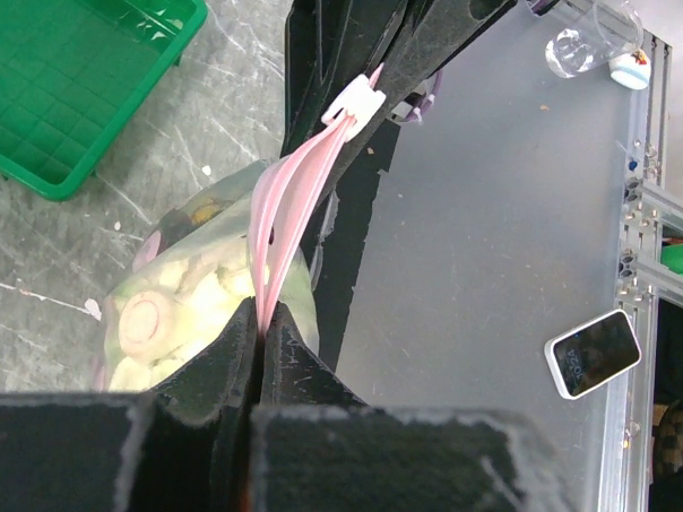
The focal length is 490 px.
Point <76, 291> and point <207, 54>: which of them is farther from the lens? point <207, 54>
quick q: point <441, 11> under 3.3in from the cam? no
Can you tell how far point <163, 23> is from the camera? 19.4in
